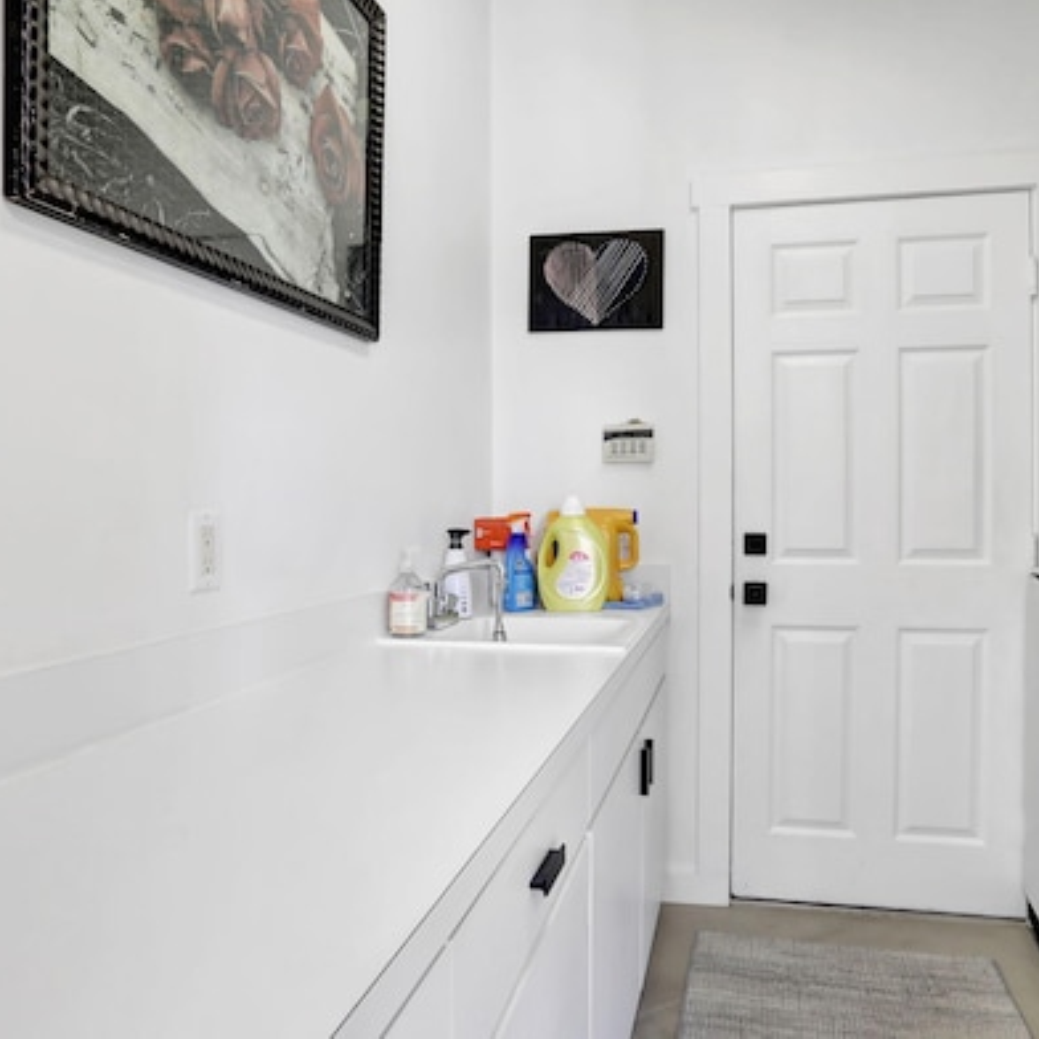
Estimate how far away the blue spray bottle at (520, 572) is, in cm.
217.0
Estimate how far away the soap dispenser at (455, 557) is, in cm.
192.1
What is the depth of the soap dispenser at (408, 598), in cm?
166.7
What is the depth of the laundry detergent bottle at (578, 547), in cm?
210.4
